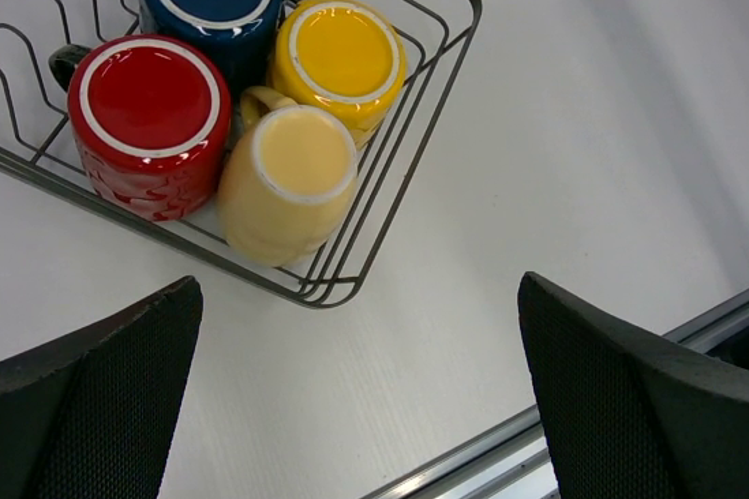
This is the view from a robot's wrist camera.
### Does the red mug measure wider than 4.8 centimeters across? True or false?
true

### What's the distance to the red mug from the camera position, in centimeters? Tell me briefly.
28.1 centimeters.

